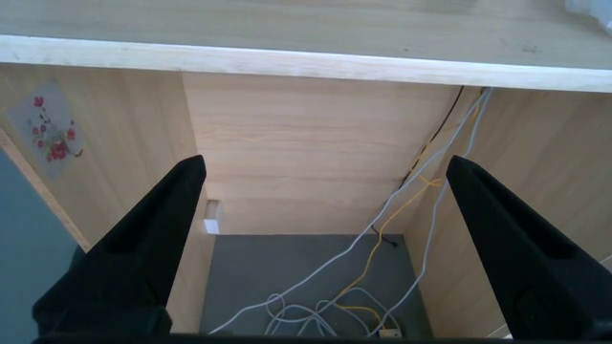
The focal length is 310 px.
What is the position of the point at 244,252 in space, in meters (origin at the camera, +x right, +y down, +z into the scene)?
(-0.195, 0.228, 1.059)

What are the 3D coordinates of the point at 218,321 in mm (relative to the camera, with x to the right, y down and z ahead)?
(-248, 403, 935)

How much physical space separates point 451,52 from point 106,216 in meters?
0.397

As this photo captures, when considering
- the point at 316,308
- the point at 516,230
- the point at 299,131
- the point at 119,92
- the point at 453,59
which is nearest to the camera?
the point at 516,230

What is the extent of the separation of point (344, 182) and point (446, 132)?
30.5cm

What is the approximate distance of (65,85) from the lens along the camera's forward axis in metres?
0.298

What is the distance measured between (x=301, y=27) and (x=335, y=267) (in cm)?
92.5

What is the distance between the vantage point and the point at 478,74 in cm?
22.4

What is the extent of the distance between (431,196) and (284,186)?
44.6 centimetres

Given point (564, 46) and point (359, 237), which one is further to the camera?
point (359, 237)

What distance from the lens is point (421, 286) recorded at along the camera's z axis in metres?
1.029

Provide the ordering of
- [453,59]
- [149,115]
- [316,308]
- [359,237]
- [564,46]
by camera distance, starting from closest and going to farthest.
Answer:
[453,59]
[564,46]
[149,115]
[316,308]
[359,237]

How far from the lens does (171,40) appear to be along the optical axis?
7.60 inches

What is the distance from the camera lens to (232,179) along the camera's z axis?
2.896ft

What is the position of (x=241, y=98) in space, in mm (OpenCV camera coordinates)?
(-136, -189, 694)

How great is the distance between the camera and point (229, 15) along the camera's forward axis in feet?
0.713

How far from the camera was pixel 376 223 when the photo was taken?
109.7 centimetres

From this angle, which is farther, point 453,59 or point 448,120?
point 448,120

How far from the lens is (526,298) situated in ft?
0.283

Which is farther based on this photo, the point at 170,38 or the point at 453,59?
the point at 453,59

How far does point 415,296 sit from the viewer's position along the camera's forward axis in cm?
102.5

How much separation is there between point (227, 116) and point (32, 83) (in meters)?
0.472

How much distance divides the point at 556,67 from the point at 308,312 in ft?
2.932
